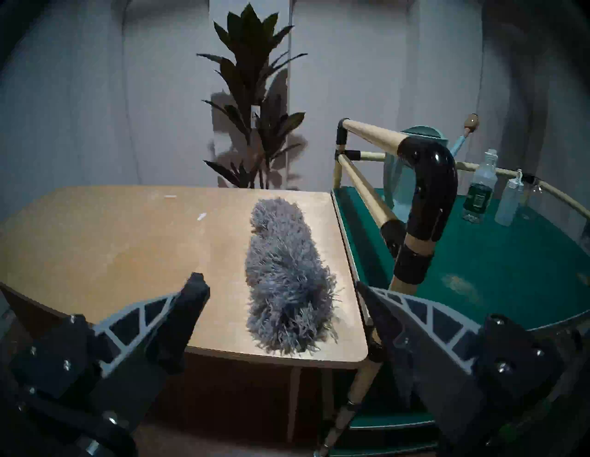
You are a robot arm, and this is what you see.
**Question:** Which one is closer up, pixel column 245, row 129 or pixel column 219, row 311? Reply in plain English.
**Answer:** It looks like pixel column 219, row 311 is nearer.

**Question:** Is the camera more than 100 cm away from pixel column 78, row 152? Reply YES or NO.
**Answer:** YES

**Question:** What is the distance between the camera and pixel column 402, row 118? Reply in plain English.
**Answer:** The camera is 145 cm from pixel column 402, row 118.

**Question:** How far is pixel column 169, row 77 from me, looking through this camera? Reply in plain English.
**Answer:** The camera is 144 cm from pixel column 169, row 77.

